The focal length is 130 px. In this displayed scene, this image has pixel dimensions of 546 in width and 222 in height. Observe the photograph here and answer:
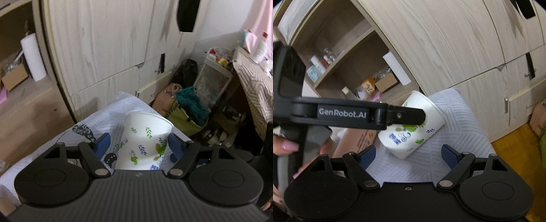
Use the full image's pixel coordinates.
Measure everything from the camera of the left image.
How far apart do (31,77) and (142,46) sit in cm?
50.3

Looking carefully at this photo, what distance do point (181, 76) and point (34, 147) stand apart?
45.15 inches

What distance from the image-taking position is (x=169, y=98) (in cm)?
95.4

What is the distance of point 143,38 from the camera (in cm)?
48.8

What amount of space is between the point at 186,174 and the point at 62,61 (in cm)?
38.6

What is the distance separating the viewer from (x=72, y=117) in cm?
53.1

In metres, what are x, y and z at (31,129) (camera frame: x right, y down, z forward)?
(-0.421, 0.095, 0.365)

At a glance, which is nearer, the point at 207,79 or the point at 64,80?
the point at 64,80

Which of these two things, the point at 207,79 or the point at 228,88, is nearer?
the point at 228,88

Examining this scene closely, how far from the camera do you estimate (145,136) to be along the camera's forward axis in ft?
0.461

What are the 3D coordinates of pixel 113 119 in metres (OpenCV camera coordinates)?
(-0.043, 0.024, 0.222)

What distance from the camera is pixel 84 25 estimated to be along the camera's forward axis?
0.282 meters

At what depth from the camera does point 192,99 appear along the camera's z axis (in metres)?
0.802

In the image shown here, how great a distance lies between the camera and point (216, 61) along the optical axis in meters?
0.697

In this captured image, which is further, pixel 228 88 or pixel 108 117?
pixel 228 88

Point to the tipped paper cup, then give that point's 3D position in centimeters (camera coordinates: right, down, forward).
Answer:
(145,141), at (0.8, 4.0, 13.8)

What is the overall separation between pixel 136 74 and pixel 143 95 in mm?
242

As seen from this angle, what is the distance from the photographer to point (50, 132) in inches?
18.19
